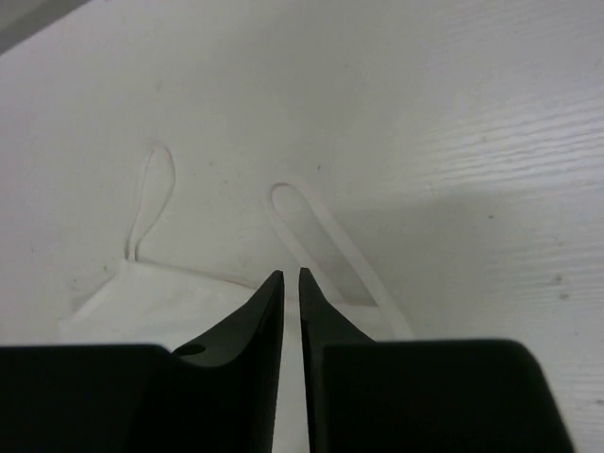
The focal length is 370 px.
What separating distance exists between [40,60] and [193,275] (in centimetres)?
21.9

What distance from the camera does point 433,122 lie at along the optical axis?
0.183m

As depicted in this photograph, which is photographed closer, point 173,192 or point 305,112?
point 305,112

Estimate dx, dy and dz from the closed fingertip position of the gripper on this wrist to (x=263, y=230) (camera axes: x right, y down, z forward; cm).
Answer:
(-1.9, -1.9, 7.7)

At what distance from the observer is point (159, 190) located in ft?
0.838

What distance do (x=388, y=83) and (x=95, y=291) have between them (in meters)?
0.261

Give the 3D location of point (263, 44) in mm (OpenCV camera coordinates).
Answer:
(-23, -108, 216)

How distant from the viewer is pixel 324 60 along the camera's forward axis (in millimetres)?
202

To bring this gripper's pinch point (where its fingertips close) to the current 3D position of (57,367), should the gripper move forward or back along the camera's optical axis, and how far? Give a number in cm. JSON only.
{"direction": "back", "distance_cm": 11.6}

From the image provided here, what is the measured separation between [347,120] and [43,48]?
10.26 inches

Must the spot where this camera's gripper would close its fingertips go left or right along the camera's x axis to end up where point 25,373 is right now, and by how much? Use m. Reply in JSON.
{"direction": "left", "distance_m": 0.020}

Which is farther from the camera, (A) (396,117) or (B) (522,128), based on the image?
(A) (396,117)

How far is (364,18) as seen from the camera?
0.192 meters

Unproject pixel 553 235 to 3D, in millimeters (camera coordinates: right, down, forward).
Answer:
(114, 3, 167)

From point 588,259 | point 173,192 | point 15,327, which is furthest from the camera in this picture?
point 15,327

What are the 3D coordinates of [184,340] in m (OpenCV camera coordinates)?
(-0.026, 0.024, 0.081)

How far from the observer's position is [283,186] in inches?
8.59

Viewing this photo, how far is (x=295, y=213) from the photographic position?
217 millimetres

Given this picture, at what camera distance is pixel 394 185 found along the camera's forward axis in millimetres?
193

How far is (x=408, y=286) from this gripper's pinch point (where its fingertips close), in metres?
0.076

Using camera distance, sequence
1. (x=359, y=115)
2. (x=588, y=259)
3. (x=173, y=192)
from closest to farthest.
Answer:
(x=588, y=259)
(x=359, y=115)
(x=173, y=192)

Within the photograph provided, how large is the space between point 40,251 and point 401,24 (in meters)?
0.327

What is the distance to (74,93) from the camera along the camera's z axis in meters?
0.281

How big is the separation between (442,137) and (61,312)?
322 millimetres

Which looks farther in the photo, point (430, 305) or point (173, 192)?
point (173, 192)

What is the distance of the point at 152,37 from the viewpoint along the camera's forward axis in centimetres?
24.7

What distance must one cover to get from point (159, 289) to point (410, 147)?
7.61 inches
